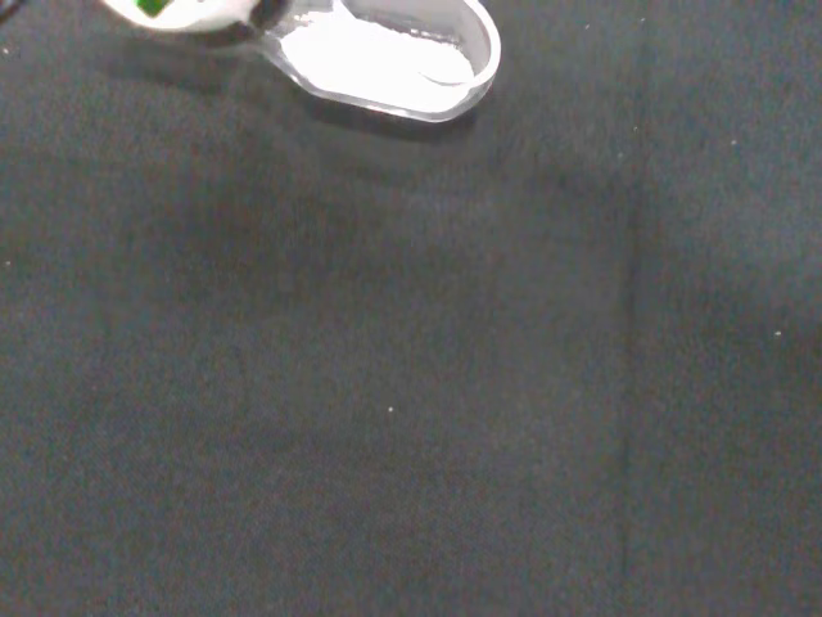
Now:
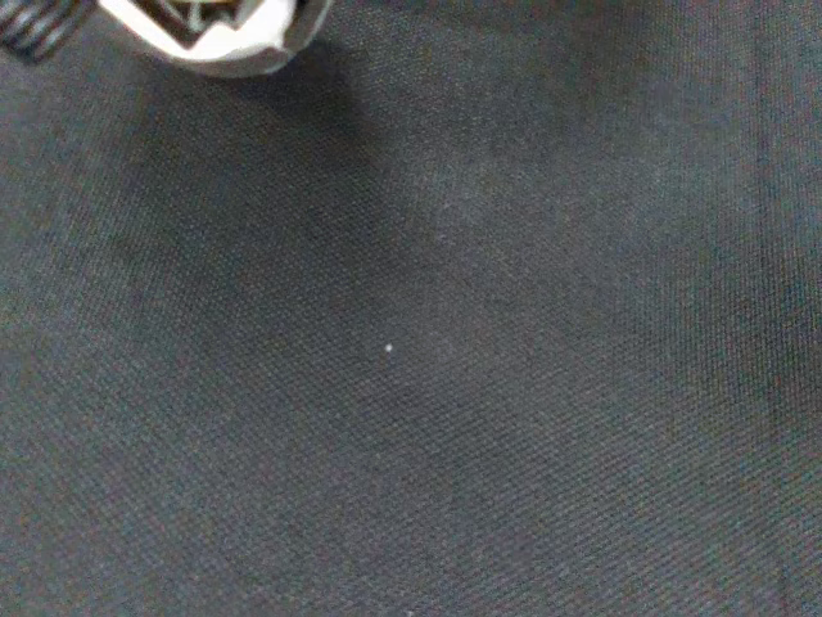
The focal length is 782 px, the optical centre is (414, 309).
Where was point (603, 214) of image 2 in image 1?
[529, 317]
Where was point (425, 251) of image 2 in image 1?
[415, 345]
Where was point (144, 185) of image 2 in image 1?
[246, 309]
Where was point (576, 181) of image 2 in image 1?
[513, 296]
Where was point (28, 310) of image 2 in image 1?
[184, 388]
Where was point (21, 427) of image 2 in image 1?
[183, 457]
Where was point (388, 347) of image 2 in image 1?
[392, 406]
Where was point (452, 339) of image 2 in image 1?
[431, 401]
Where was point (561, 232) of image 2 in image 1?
[502, 330]
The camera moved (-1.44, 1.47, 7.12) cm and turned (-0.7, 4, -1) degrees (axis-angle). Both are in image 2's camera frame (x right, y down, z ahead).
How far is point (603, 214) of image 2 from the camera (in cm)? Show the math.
In image 1: (529, 317)
Lens distortion: small
Without the rotation = (529, 317) rotated by (0.7, -4, 1) degrees = (474, 309)
Disparity in x = 474 − 603 = -129 px
Pixels from centre = 474 − 414 = 60 px
Depth = (focal length × move right − pixels from centre × move ahead) / disparity = (782 × (-1.44) − 60 × 7.12) / (-129) = (-1126.08 − 427.2) / (-129) = -1553.28 / (-129) = 12.0 cm
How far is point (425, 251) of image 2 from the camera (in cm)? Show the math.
In image 1: (415, 345)
Lens distortion: small
Without the rotation = (415, 345) rotated by (0.7, -4, 1) degrees = (360, 335)
Disparity in y = 335 − 251 = 84 px
Pixels from centre = 335 − 309 = 26 px
Depth = (focal length × move down − pixels from centre × move ahead) / disparity = (782 × 1.47 − 26 × 7.12) / 84 = (1149.54 − 185.12) / 84 = 964.42 / 84 = 11.5 cm
